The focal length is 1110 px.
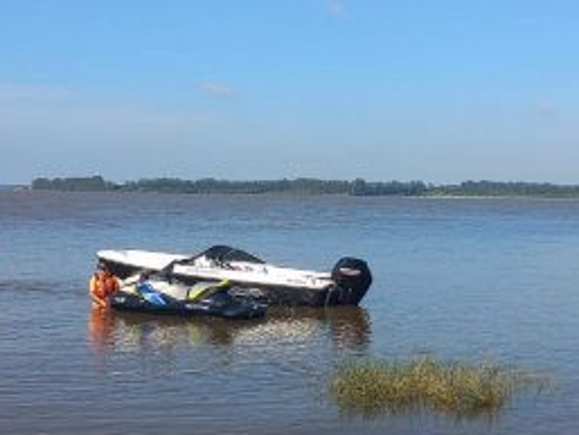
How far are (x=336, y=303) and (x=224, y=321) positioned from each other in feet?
13.9

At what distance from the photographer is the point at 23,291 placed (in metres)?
32.3

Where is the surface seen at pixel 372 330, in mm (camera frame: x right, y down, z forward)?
(1971, 2674, 26219)

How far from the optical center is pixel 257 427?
14.8m

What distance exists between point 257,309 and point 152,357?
6.74m

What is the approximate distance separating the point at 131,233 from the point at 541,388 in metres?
52.1

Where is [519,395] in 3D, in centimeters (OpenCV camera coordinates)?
(359, 278, 1727)

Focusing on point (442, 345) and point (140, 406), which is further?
point (442, 345)

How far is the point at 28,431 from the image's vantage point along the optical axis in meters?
14.2

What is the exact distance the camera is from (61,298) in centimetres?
3090

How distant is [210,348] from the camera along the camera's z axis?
22494mm

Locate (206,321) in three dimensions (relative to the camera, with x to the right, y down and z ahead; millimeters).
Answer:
(-2021, 2524, 26908)

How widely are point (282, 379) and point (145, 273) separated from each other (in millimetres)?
11508

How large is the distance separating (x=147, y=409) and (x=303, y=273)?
581 inches

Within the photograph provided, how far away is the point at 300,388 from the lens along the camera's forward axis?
17.8 m

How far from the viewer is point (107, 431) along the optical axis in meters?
14.3

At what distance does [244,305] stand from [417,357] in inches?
326

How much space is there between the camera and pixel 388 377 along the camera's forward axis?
55.3ft

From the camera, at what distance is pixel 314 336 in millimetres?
24863
